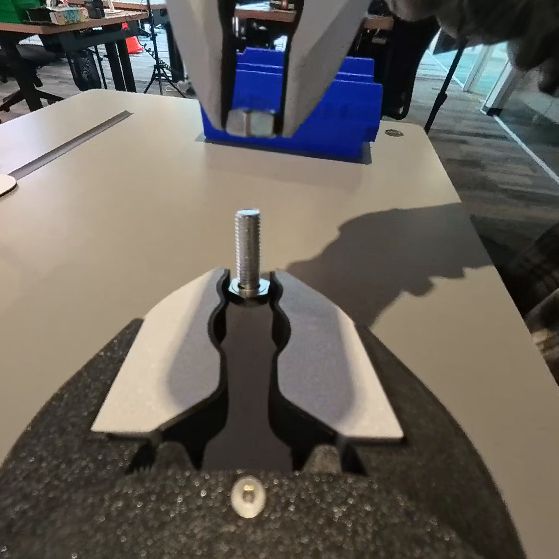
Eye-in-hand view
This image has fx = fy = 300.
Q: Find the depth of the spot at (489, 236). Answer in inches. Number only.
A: 70.4
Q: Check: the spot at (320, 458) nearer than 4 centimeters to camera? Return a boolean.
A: false
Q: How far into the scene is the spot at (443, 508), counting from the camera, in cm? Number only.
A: 5.3
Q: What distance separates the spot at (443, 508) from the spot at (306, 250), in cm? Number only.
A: 27.2
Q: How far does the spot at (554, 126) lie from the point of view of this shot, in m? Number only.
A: 3.000
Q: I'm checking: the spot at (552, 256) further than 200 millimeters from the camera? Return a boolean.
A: true
